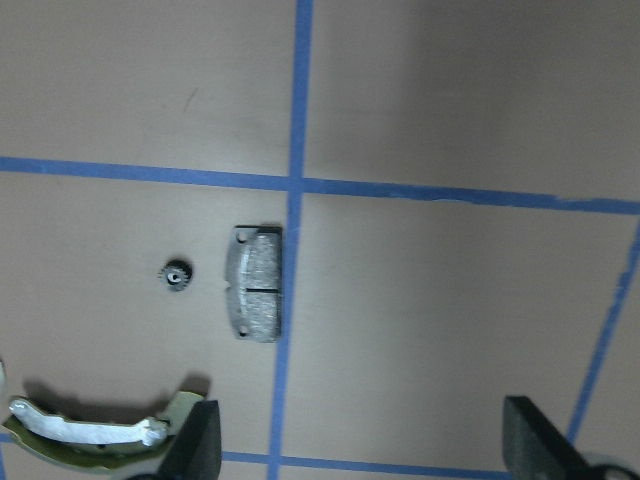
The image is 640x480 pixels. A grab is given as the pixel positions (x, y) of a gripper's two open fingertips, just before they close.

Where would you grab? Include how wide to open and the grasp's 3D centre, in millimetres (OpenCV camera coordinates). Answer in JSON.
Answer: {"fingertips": [[150, 257], [200, 292]], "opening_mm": 43, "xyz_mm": [-106, 24, 335]}

